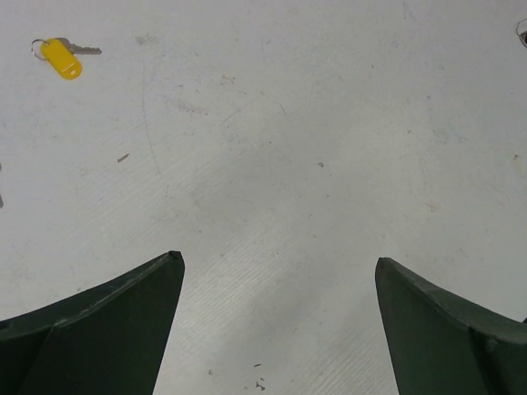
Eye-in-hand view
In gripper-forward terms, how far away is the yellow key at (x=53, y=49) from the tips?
The forward offset of the yellow key at (x=53, y=49) from the gripper's fingertips along the tool axis is 27.0 centimeters.
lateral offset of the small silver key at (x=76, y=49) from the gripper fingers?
Lining my fingers up with the small silver key at (x=76, y=49) takes a sideways move of 21.4 centimeters left.
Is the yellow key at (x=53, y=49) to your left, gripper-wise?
yes
